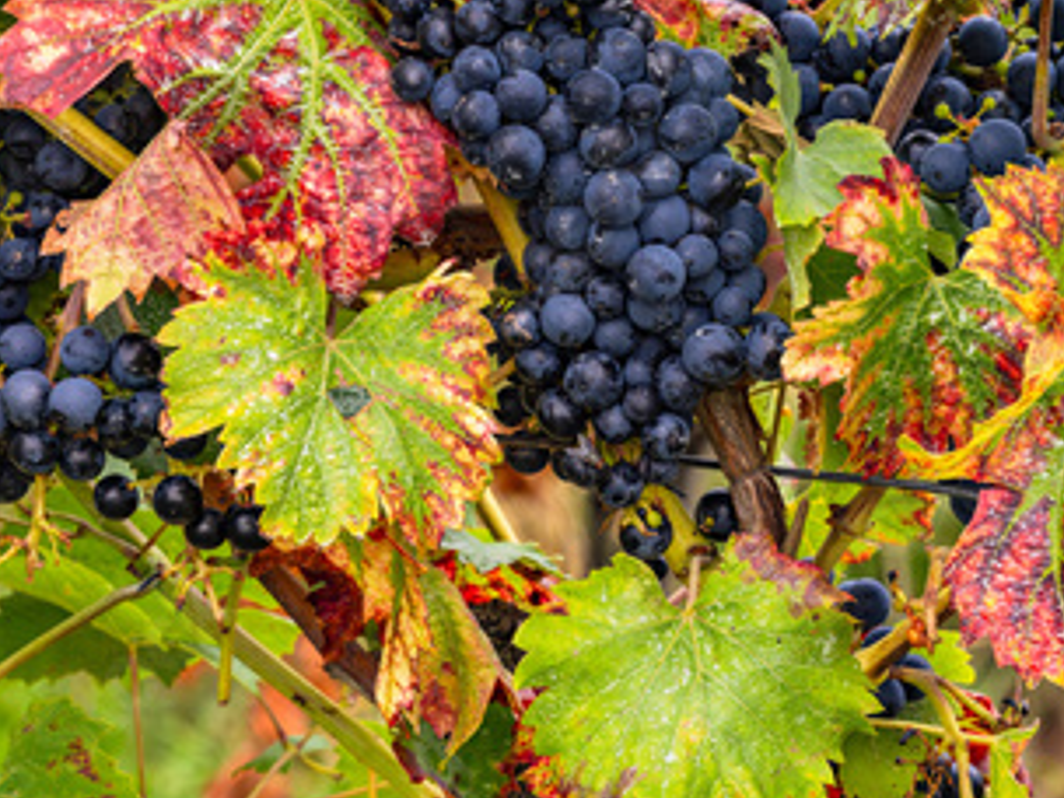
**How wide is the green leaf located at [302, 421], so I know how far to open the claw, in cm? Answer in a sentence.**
The width of the green leaf located at [302, 421] is 8.7 cm.

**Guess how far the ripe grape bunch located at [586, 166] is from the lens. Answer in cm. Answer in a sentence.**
The ripe grape bunch located at [586, 166] appears at a camera distance of 58.2 cm.

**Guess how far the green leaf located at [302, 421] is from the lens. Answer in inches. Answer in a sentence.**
Measured from the camera, the green leaf located at [302, 421] is 22.4 in away.

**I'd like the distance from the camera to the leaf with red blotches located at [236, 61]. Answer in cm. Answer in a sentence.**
The leaf with red blotches located at [236, 61] has a depth from the camera of 58.2 cm.

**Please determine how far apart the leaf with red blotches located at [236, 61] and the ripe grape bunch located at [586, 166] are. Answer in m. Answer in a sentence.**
Measured point to point, the leaf with red blotches located at [236, 61] and the ripe grape bunch located at [586, 166] are 0.093 m apart.

